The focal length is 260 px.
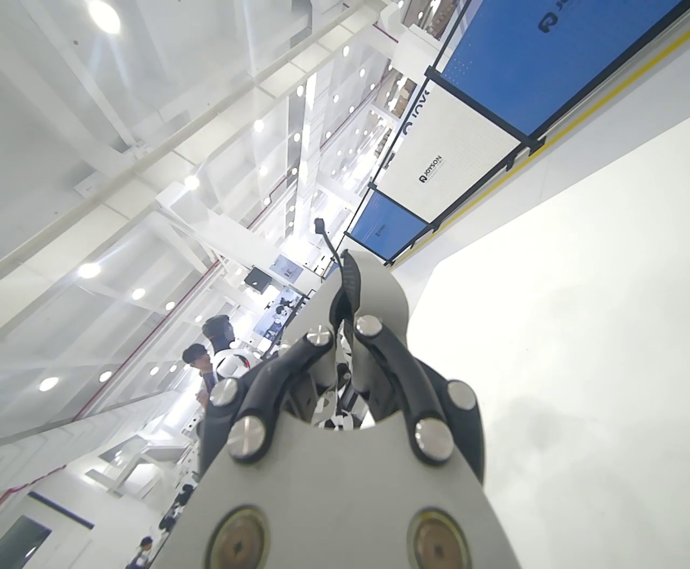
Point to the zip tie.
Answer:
[327,240]

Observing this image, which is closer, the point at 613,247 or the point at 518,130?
the point at 613,247

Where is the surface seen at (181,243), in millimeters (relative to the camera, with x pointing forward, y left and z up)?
(6264, 4381, 751)

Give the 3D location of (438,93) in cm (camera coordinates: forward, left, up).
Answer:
(206.0, -76.0, 152.2)

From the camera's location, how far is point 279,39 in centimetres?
609.8

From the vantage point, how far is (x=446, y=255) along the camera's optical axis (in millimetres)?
2415

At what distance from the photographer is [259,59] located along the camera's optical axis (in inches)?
235.35

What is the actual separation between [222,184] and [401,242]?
5.464m

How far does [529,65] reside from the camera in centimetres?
169.5

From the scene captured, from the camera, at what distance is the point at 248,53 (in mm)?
5738

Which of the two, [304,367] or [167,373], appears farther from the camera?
[167,373]

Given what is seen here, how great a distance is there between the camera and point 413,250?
3518mm

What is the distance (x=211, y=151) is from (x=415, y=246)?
16.294ft

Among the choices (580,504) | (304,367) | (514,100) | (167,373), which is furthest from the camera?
(167,373)

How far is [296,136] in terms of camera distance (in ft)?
24.630

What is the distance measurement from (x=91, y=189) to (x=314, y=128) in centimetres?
559.3

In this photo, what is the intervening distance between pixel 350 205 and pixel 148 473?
8.642 meters

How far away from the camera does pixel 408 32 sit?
7305 millimetres
